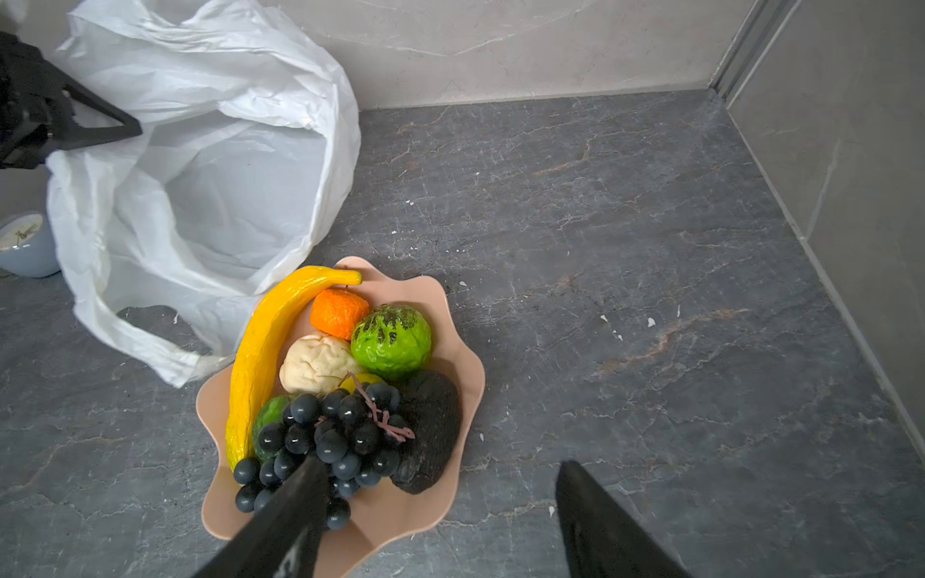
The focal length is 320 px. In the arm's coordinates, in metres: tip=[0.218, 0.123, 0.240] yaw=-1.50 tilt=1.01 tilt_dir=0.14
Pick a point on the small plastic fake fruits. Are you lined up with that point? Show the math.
Small plastic fake fruits: pixel (390, 340)
Going straight down, the gripper lands at: (468, 488)
Error right in the picture ≈ -0.059 m
Error up in the picture ≈ 0.101 m
Picture right, in the arm's axes = (cos(yaw), sin(yaw)) = (cos(-1.50), sin(-1.50)) = (0.071, -0.997)
Picture up, in the arm's axes = (-sin(yaw), cos(yaw)) = (0.997, 0.071)
Move = error right × picture right + error up × picture up = -0.059 × (0.071, -0.997) + 0.101 × (0.997, 0.071) = (0.097, 0.066) m
New position = tip + move = (0.218, 0.123) + (0.097, 0.066) = (0.315, 0.189) m
Length of the move = √(0.097² + 0.066²) = 0.117 m
Lined up (within 0.02 m)? 0.117 ≥ 0.02, so no
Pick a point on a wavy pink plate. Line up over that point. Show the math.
Wavy pink plate: pixel (467, 374)
Going straight down, the gripper lands at: (468, 488)
Error right in the picture ≈ 0.004 m
Error up in the picture ≈ 0.080 m
Picture right, in the arm's axes = (cos(yaw), sin(yaw)) = (cos(-1.50), sin(-1.50)) = (0.071, -0.997)
Picture up, in the arm's axes = (-sin(yaw), cos(yaw)) = (0.997, 0.071)
Move = error right × picture right + error up × picture up = 0.004 × (0.071, -0.997) + 0.080 × (0.997, 0.071) = (0.080, 0.002) m
New position = tip + move = (0.218, 0.123) + (0.080, 0.002) = (0.298, 0.125) m
Length of the move = √(0.080² + 0.002²) = 0.080 m
Lined up already (within 0.02 m)? 0.080 ≥ 0.02, so no
